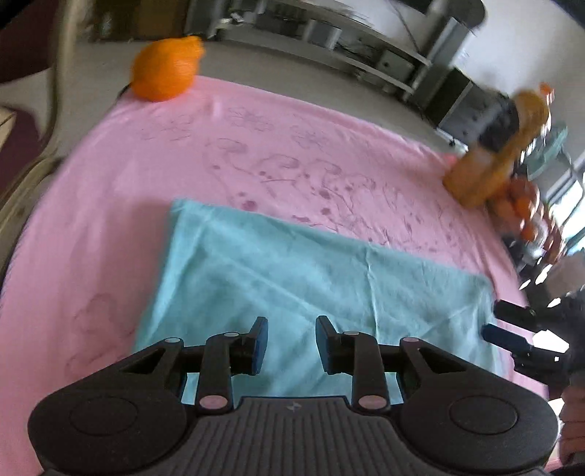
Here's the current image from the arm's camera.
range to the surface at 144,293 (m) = 0.17
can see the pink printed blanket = YES
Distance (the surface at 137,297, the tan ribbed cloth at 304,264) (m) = not in the image
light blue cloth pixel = 292,286
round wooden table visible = NO
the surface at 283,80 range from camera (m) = 1.37
